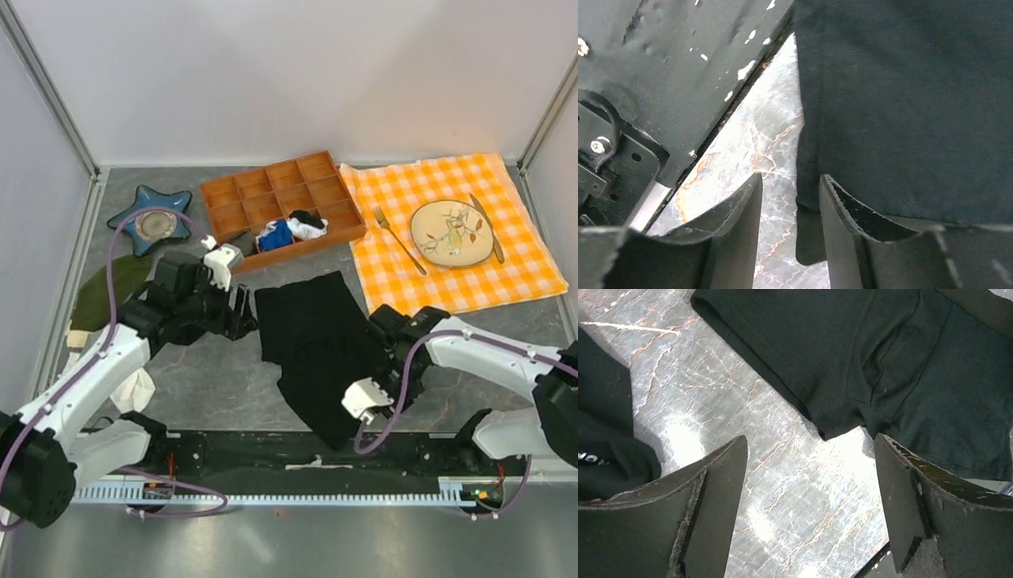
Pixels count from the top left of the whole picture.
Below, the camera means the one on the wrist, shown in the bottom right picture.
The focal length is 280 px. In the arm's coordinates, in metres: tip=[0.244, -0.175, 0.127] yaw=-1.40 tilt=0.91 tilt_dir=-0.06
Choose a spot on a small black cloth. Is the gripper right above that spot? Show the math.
Small black cloth: pixel (607, 426)
Spot straight below the gripper: (776, 425)
Error right in the image ≈ -0.125 m
Error up in the image ≈ 0.004 m
Image right, in the arm's axes = (cos(yaw), sin(yaw)) = (cos(-1.40), sin(-1.40)) = (0.170, -0.985)
Image up, in the arm's axes = (-sin(yaw), cos(yaw)) = (0.985, 0.170)
Move = error right * image right + error up * image up = -0.125 * (0.170, -0.985) + 0.004 * (0.985, 0.170) = (-0.017, 0.124) m
Goal = tip + move = (0.244, -0.175) + (-0.017, 0.124) = (0.227, -0.051) m
Length of the move = sqrt((-0.017)^2 + 0.124^2) = 0.125 m
Lined up (within 0.02 m)? 0.125 >= 0.02, so no
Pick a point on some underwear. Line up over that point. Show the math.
Underwear: pixel (881, 339)
Spot straight below the gripper: (776, 425)
Error right in the image ≈ 0.105 m
Error up in the image ≈ 0.084 m
Image right, in the arm's axes = (cos(yaw), sin(yaw)) = (cos(-1.40), sin(-1.40)) = (0.170, -0.985)
Image up, in the arm's axes = (-sin(yaw), cos(yaw)) = (0.985, 0.170)
Move = error right * image right + error up * image up = 0.105 * (0.170, -0.985) + 0.084 * (0.985, 0.170) = (0.101, -0.089) m
Goal = tip + move = (0.244, -0.175) + (0.101, -0.089) = (0.345, -0.264) m
Length of the move = sqrt(0.101^2 + (-0.089)^2) = 0.135 m
Lined up before moving (within 0.02 m)? 0.135 >= 0.02, so no
